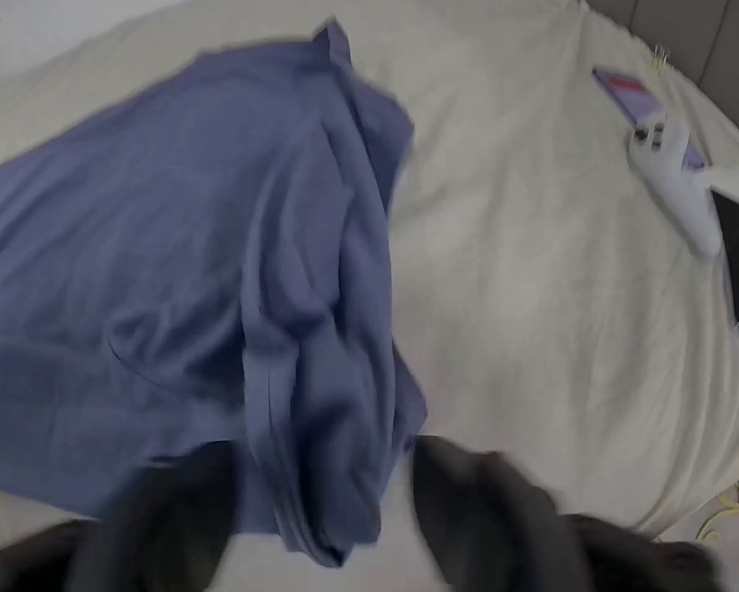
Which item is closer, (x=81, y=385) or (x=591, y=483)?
(x=591, y=483)

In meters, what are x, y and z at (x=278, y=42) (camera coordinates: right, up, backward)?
(-0.086, 0.259, -0.290)

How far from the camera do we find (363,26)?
0.35 meters

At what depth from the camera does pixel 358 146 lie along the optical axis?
0.24 metres

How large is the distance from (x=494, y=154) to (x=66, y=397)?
0.36 m

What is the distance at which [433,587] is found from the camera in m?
0.13

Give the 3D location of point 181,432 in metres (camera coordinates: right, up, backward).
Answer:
(-0.105, -0.079, -0.171)

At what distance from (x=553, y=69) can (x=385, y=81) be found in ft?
0.65

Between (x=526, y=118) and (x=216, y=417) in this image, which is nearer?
(x=216, y=417)

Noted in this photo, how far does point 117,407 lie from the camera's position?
0.18 metres

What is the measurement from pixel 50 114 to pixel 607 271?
68.7 cm

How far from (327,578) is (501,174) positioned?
26.3 centimetres

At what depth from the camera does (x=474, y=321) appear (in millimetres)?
181

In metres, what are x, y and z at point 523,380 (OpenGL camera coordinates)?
(0.079, -0.043, -0.167)

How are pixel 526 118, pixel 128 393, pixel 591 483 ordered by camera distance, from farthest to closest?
pixel 526 118 → pixel 128 393 → pixel 591 483

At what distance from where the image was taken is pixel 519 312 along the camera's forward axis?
7.20 inches

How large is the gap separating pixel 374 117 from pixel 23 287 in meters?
0.32

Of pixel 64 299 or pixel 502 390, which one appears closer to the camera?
pixel 502 390

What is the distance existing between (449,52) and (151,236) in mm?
342

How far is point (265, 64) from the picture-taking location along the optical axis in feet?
0.90

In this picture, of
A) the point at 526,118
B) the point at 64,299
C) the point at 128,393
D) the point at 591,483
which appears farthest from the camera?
the point at 526,118

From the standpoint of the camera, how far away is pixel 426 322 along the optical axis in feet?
0.59

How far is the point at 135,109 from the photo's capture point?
271 mm
